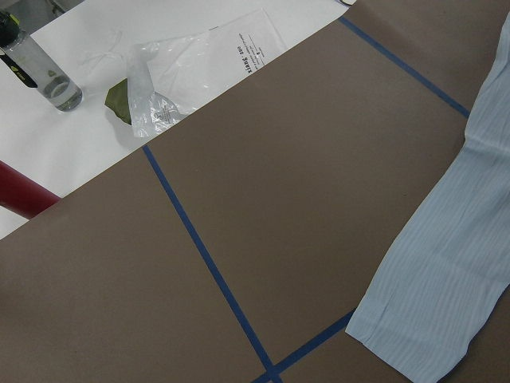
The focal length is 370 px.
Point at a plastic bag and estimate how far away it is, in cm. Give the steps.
Position in the image: (176, 75)
Edge pixels: (128, 100), (268, 17)
Size in the image = √((268 - 128)² + (100 - 17)²) = 163 px
Physical size ≈ 36.3 cm
Depth = focal length · physical size / size in the image = 370 · 36.3 / 163 = 82.4 cm
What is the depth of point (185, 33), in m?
0.87
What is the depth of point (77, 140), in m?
0.80
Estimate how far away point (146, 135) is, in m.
0.68
